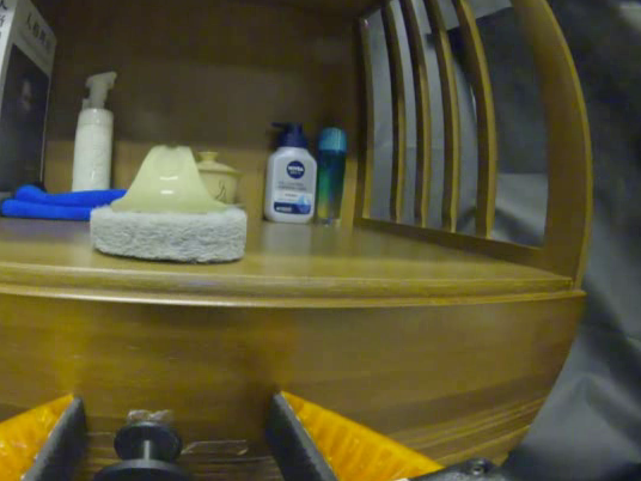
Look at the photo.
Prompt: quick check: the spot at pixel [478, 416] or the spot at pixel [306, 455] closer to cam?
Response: the spot at pixel [306, 455]

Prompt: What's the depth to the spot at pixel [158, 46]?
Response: about 45cm

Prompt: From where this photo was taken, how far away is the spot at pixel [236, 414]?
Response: about 14cm

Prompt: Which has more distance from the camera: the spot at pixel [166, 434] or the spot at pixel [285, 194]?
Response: the spot at pixel [285, 194]

